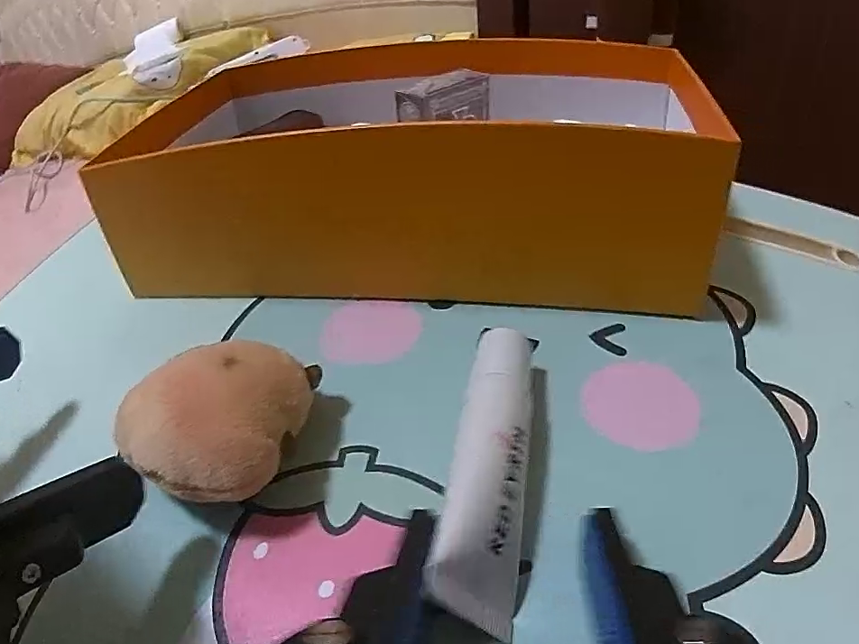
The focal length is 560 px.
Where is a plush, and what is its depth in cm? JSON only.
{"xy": [206, 424], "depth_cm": 11.9}
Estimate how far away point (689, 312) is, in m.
0.18
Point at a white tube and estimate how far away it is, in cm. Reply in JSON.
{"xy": [472, 575], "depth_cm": 11.2}
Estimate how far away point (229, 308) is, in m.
0.20
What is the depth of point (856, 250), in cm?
22.4
